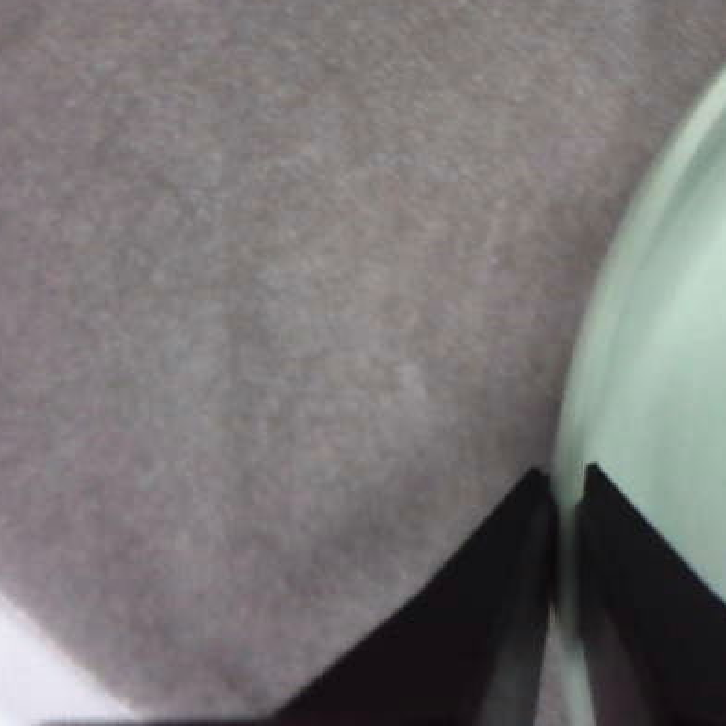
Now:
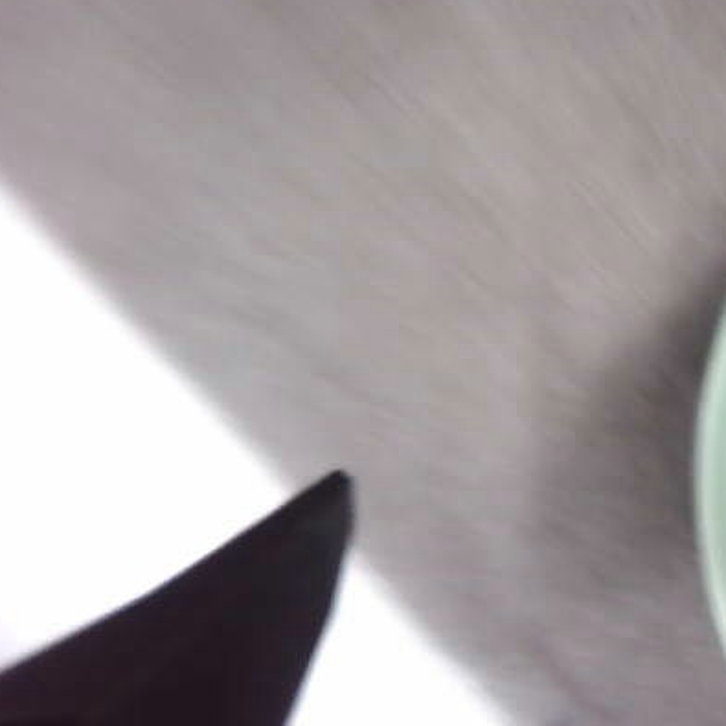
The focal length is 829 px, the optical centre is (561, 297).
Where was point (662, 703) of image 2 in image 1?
hidden
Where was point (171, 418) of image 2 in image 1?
out of view
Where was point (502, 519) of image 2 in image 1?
[186, 529]
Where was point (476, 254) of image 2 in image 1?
[154, 223]
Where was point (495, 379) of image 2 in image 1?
[177, 368]
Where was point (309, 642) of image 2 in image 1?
on the gripper
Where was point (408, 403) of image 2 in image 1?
[65, 399]
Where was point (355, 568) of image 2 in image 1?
out of view
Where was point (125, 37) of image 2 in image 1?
out of view
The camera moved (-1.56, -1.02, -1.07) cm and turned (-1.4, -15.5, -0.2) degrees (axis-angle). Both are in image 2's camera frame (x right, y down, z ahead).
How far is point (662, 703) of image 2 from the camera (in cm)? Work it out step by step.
In image 1: hidden, so can't triangulate
Depth by eye ≈ 20.9 cm
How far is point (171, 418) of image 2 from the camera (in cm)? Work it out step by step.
In image 1: out of view, so can't triangulate
Depth by eye ≈ 21.8 cm
